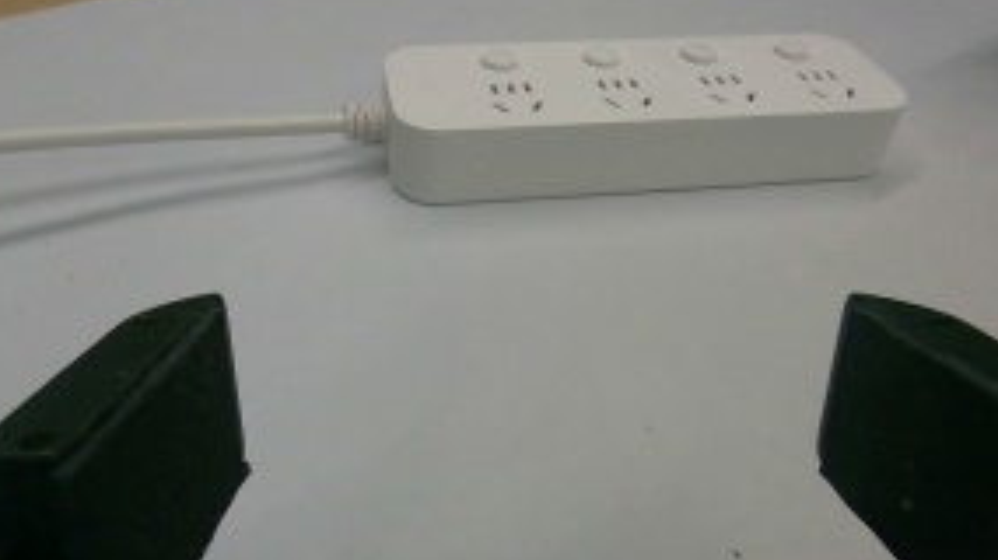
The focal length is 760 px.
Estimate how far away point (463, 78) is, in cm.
29.2
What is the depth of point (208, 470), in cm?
9.1
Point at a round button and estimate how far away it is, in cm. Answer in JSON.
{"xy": [499, 61], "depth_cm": 30.1}
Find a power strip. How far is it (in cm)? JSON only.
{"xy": [558, 117], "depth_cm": 27.4}
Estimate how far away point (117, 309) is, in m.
0.242
